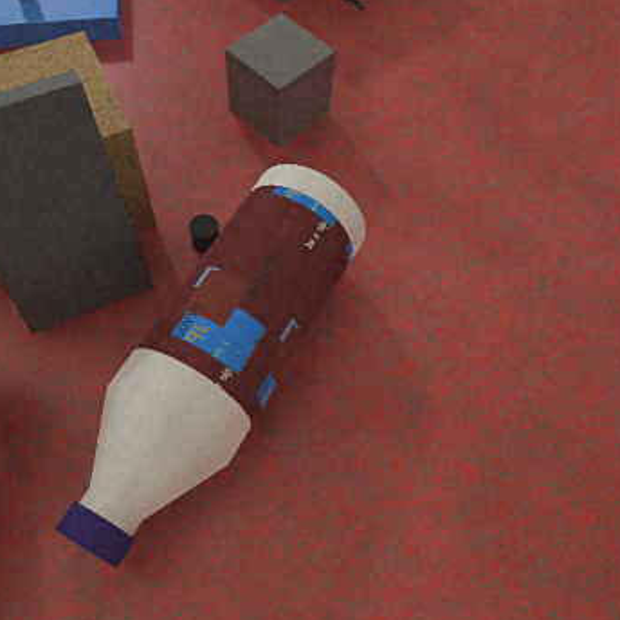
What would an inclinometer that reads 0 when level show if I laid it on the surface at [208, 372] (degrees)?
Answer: 20
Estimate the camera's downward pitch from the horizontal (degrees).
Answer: 61
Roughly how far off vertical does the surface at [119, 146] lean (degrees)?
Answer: 0
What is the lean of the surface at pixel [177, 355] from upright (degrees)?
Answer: 83
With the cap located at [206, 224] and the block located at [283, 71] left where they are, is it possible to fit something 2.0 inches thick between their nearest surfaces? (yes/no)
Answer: Yes.
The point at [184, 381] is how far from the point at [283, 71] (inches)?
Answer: 8.0
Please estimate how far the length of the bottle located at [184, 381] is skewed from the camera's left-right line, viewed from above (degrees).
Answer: 62
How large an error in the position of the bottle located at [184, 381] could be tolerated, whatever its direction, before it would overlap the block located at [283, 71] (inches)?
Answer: 2.3
